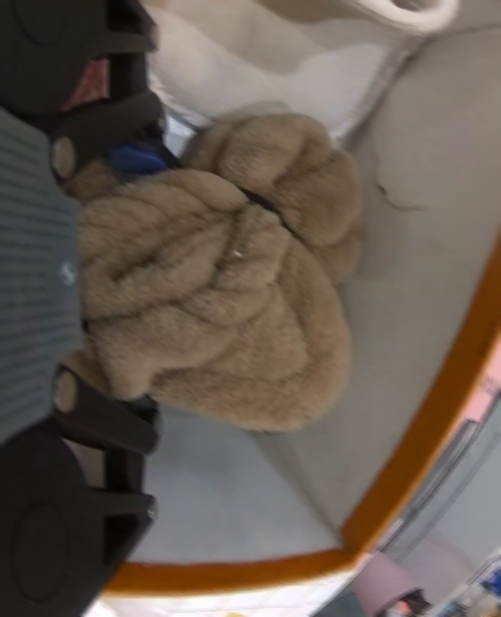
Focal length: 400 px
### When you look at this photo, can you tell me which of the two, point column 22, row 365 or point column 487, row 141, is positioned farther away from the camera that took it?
Point column 487, row 141.

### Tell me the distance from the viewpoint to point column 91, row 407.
69 mm.

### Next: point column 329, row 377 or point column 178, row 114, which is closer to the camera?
Point column 329, row 377.

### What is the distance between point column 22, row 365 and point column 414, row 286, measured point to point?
128 mm.

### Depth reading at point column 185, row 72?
146 mm.

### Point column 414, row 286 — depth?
138 mm.

